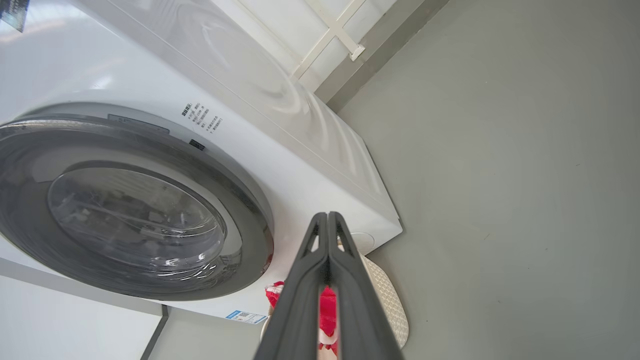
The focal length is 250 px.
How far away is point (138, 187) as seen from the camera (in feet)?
1.32

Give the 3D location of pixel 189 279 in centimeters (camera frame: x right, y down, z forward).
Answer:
(-28.5, 22.7, 53.3)

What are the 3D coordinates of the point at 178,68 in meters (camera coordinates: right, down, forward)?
(-0.180, -0.138, 0.308)

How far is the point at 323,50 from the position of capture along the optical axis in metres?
1.10

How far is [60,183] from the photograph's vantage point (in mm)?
362

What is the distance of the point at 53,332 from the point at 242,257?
1397mm

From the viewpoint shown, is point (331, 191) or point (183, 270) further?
point (183, 270)

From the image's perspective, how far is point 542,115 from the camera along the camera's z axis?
43.9cm

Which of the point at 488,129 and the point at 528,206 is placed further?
the point at 488,129

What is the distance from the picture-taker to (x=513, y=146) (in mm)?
456

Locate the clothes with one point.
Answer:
[327,305]

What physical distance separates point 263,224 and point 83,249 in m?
0.38

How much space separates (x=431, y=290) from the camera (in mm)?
445

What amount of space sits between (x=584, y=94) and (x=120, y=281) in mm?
971

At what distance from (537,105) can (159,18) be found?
672mm

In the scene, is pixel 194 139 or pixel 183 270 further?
pixel 183 270

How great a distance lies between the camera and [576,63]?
0.43m

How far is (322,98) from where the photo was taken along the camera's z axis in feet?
3.64
